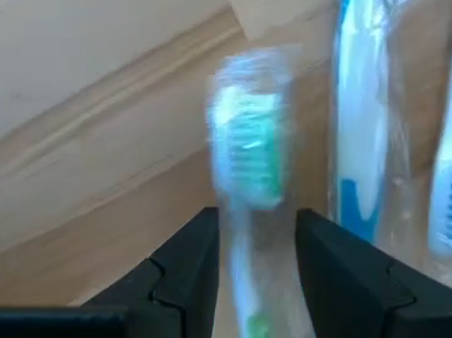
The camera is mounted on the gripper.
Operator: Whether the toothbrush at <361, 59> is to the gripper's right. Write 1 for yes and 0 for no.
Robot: 1
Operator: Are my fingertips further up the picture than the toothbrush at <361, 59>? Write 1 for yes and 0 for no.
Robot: 0.
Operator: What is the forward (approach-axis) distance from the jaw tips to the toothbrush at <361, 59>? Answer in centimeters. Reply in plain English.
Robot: 0.8 centimeters forward.
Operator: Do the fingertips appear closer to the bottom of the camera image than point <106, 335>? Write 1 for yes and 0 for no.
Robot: 0.
